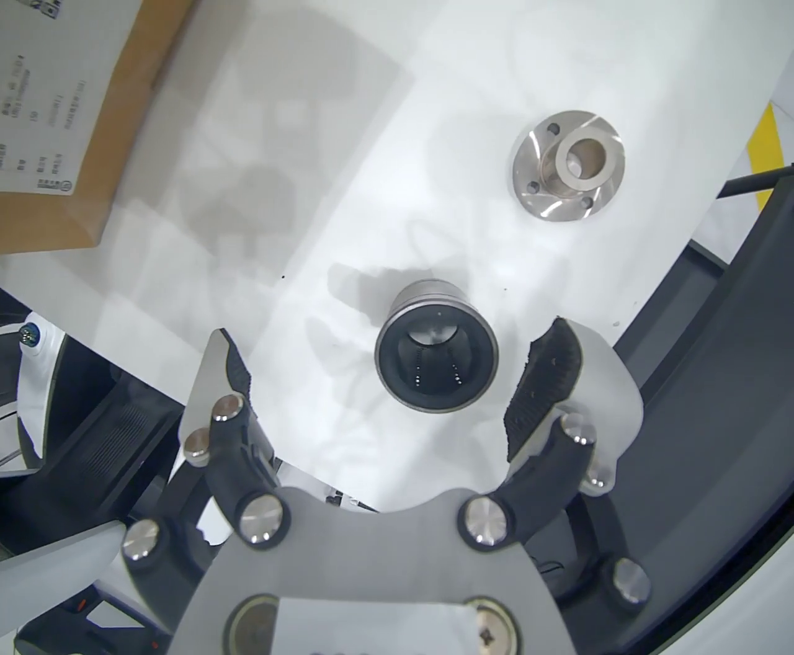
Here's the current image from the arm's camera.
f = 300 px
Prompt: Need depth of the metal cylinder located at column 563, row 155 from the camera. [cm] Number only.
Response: 13.4

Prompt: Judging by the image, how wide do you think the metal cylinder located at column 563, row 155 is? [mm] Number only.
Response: 56

